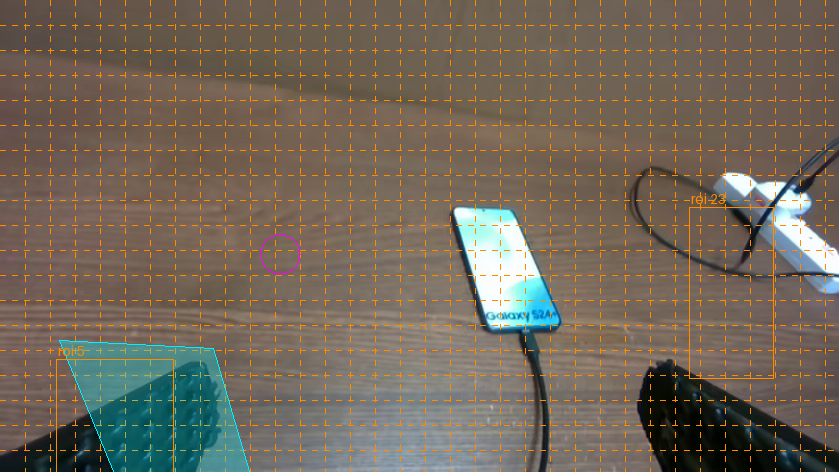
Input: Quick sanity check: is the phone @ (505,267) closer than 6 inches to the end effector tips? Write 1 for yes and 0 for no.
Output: 0
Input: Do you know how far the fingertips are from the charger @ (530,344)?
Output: around 11.5 inches
